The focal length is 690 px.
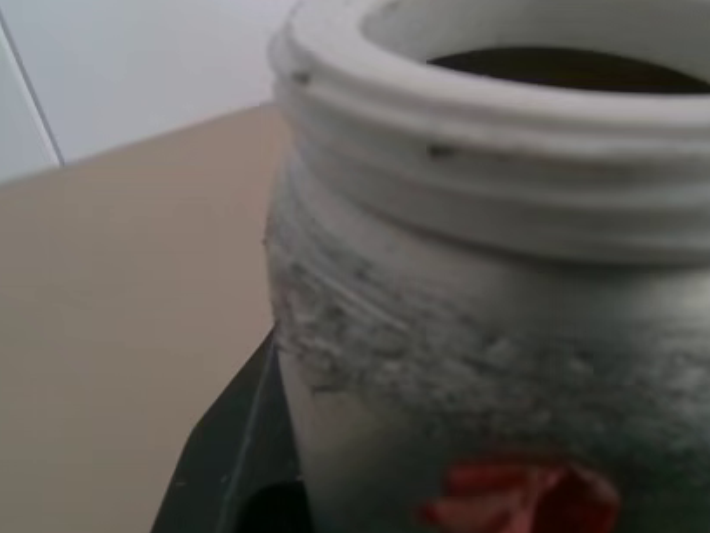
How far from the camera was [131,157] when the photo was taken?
50.9cm

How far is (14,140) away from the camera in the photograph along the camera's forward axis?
0.47m

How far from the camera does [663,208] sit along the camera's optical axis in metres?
0.05

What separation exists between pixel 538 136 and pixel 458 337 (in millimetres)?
17

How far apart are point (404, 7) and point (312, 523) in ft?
0.15

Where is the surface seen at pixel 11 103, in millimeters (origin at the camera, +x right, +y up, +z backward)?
(-222, 106, -465)

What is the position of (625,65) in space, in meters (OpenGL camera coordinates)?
(0.026, 0.019, -0.063)

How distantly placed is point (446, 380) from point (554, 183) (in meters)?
0.02

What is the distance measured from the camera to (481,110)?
50mm

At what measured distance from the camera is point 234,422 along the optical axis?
0.07 meters

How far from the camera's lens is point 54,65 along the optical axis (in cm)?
46.7

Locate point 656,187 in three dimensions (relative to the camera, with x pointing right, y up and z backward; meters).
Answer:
(0.022, 0.006, -0.049)

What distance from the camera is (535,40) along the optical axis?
0.208ft

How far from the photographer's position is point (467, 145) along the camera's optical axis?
50 millimetres

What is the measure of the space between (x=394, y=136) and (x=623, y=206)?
1.8 centimetres

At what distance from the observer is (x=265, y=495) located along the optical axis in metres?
0.06
